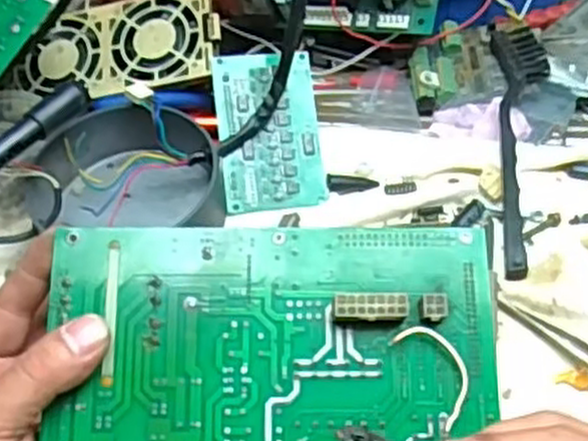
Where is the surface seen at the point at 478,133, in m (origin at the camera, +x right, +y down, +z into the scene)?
(0.112, -0.053, 0.484)

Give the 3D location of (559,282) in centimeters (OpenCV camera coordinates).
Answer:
(13.5, 3.1, 40.6)

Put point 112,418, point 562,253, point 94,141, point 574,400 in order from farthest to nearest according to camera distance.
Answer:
point 94,141
point 562,253
point 574,400
point 112,418

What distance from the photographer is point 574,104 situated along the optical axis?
0.499 meters

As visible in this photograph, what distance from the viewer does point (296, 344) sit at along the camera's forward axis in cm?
33.9

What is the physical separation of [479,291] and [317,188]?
5.72 inches

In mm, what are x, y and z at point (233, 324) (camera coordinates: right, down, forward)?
(-26, 45, 341)

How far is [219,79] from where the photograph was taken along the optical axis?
0.469 metres

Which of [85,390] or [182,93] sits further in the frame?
[182,93]

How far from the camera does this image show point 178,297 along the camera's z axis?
1.124 ft

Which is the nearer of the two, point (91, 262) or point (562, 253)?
point (91, 262)

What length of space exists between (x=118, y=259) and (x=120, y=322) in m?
0.028

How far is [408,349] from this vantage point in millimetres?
340

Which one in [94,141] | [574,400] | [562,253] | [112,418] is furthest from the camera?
[94,141]

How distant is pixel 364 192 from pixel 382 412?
16.6cm

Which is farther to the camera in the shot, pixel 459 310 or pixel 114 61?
pixel 114 61

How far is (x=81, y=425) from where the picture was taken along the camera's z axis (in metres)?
0.326

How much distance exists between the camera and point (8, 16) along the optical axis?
450 millimetres

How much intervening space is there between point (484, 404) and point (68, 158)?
0.898ft

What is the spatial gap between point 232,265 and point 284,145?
0.456 feet

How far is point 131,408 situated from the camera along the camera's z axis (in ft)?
1.080

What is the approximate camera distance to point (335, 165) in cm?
47.7

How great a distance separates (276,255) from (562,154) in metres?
0.210
